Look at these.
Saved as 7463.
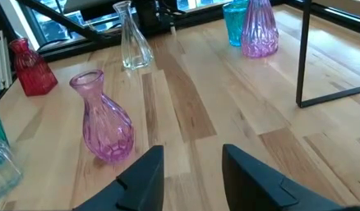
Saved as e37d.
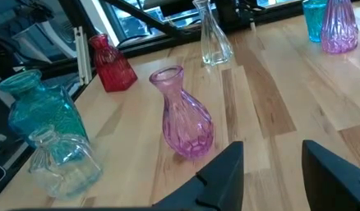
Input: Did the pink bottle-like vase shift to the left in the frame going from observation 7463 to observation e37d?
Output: no
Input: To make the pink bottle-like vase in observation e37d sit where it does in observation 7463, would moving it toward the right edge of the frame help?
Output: no
